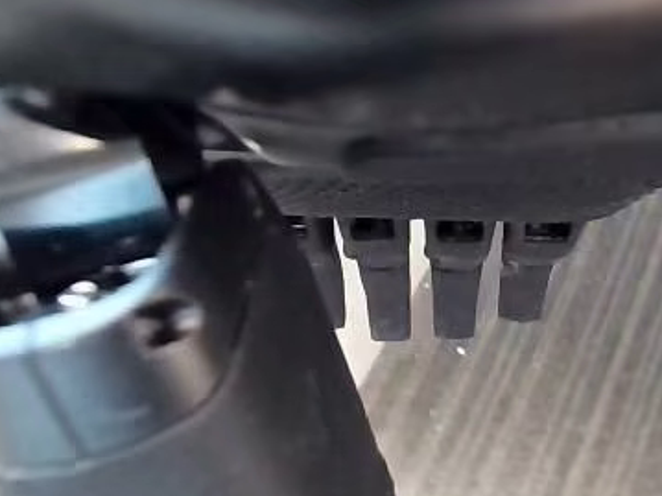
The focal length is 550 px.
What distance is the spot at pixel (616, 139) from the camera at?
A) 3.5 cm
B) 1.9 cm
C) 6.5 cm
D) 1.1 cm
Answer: C
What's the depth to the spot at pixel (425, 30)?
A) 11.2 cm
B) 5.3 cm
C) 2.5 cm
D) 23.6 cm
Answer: B
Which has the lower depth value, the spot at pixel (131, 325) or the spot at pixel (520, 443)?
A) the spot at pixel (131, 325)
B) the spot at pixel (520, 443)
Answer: A
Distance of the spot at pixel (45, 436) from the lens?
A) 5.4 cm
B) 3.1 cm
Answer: A
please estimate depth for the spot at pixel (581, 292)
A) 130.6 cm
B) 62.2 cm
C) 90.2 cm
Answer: B
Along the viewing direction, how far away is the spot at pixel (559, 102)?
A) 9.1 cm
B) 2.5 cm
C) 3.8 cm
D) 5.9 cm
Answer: D
